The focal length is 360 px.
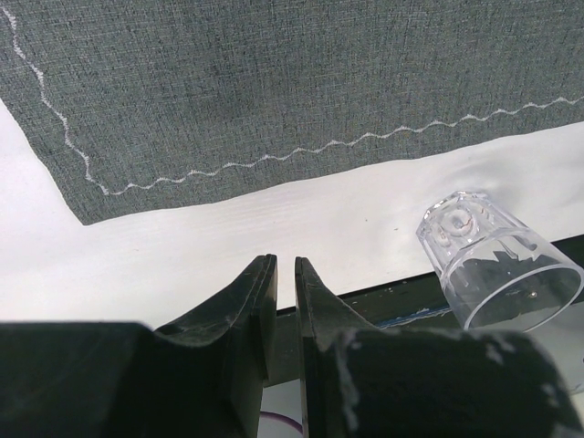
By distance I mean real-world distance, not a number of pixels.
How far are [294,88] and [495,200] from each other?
200 millimetres

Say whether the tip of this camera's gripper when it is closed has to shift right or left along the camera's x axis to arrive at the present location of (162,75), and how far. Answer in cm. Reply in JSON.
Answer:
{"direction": "left", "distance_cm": 6.2}

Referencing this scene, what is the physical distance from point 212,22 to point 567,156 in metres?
0.277

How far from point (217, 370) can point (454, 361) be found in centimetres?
3.4

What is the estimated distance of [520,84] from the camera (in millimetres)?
225

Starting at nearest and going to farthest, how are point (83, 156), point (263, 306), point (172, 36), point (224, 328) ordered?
1. point (224, 328)
2. point (263, 306)
3. point (172, 36)
4. point (83, 156)

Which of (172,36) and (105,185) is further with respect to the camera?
(105,185)

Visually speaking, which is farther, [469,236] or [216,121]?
[469,236]

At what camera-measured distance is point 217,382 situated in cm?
5.4

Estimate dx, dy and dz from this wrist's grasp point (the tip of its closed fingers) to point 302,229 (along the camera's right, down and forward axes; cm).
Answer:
(0.9, -1.1, 11.9)

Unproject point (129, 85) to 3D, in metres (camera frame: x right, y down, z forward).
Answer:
(-0.084, -0.069, 0.178)

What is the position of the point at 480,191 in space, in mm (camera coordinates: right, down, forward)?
(146, -25, 282)

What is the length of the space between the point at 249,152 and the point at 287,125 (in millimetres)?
28

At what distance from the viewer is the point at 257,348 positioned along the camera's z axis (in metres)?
0.099

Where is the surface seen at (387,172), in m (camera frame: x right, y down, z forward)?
(0.064, -0.035, 0.249)

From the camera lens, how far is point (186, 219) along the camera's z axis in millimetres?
240

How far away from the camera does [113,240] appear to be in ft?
0.785

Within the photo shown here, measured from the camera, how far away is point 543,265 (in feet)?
0.690

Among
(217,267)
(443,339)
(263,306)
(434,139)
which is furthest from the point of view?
(217,267)

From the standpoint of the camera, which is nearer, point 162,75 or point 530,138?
point 162,75

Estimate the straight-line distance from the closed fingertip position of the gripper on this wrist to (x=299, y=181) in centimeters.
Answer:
9.9

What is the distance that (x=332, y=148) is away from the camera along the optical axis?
0.743 feet

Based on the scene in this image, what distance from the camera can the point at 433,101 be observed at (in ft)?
0.721

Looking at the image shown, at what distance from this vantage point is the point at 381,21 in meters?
0.183

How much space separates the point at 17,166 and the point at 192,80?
10.8 centimetres

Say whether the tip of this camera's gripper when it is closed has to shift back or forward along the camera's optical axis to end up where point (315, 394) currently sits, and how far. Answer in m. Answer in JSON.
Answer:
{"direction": "back", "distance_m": 0.092}

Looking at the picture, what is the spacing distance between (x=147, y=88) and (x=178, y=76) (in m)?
0.017
